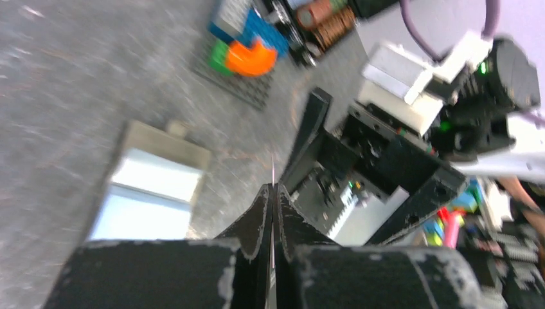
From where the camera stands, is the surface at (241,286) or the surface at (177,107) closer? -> The surface at (241,286)
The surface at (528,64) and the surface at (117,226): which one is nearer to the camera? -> The surface at (528,64)
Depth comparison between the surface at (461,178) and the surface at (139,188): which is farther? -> The surface at (139,188)
